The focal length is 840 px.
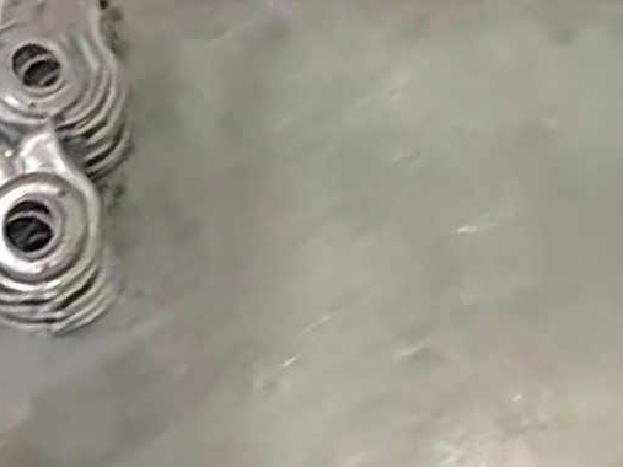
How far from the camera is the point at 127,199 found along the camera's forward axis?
697 mm

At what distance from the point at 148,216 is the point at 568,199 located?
1.141ft

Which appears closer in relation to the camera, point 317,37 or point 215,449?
point 215,449

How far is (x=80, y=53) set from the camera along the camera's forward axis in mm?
658

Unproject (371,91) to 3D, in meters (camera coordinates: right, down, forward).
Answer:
(0.053, -0.124, 0.725)

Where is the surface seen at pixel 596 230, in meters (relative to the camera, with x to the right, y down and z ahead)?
(0.233, -0.003, 0.679)

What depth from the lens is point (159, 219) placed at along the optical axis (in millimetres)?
696

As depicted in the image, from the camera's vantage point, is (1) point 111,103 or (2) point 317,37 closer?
(1) point 111,103

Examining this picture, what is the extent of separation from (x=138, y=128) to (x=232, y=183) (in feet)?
0.311

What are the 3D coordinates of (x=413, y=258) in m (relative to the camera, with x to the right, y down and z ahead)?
(0.083, 0.020, 0.679)

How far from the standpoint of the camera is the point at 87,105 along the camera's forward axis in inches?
25.48

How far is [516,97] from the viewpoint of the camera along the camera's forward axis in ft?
2.354

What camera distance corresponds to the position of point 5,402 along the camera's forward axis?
0.648 metres

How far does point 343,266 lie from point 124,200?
188 mm

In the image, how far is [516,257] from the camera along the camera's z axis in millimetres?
678

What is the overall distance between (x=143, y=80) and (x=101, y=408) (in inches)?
11.04

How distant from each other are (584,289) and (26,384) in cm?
44.1

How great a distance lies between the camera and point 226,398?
2.126 ft

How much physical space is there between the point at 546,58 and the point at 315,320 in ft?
1.007

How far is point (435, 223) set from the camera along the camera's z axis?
69.0cm

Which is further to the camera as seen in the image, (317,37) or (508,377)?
(317,37)
